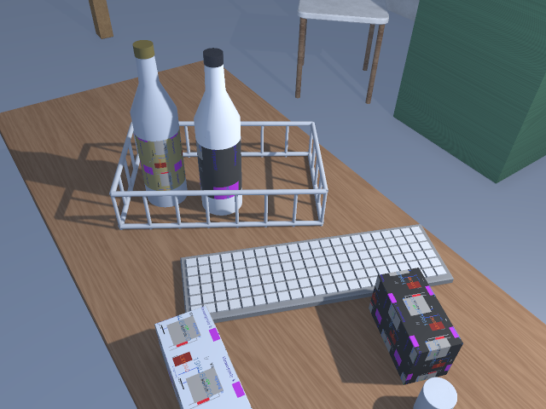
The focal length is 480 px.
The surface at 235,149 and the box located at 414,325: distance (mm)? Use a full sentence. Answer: distance from the surface at 235,149 to the box located at 414,325 is roughly 399 millimetres
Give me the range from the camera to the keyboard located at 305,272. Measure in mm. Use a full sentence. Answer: Looking through the camera, the keyboard located at 305,272 is about 778 millimetres away.
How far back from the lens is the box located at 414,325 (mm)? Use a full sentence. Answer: The distance between the camera and the box located at 414,325 comes out to 630 millimetres.
